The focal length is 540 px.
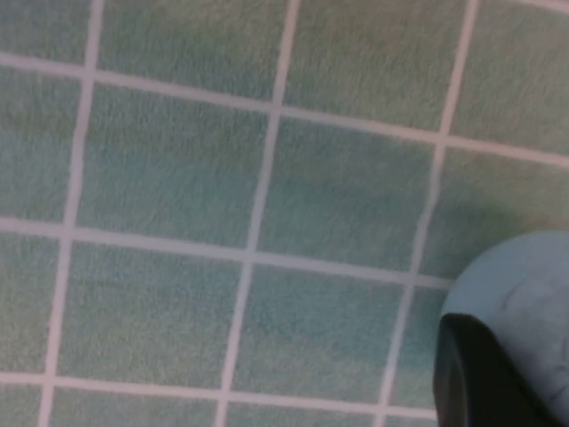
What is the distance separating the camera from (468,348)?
0.319 ft

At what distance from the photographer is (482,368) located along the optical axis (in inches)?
3.53

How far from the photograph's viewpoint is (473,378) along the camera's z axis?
0.087 metres

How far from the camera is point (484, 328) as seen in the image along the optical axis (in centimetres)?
10.6

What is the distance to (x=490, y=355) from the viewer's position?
0.095m

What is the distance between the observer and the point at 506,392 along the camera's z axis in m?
0.083
